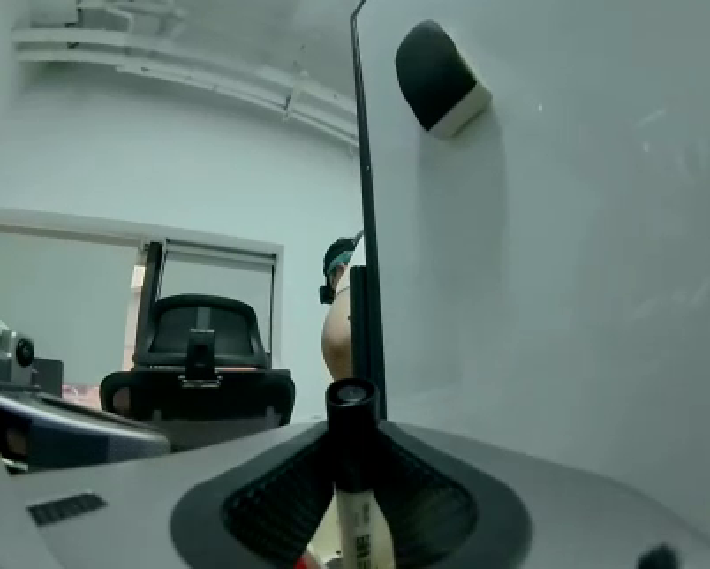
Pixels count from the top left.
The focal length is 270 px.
- What's the distance from my viewpoint to the whiteboard marker at (350,499)? Round it. Tell me briefly.
- Depth: 9 centimetres.
- How far would I have to move to get from the whiteboard marker at (350,499) to pixel (234,375) in a straight line? Round it. Tell me briefly.
- Approximately 62 centimetres.
- quick check: pixel (230,152) or pixel (234,375) closer to cam? Tell me briefly.
- Pixel (234,375).
- Estimate the real-world distance between pixel (414,283) and pixel (541,99). Round it. Tell me briefly.
- About 15 centimetres apart.
- Pixel (454,283) and pixel (414,283): which is further from the camera? Answer in a sentence.
- Pixel (414,283) is the farther one.
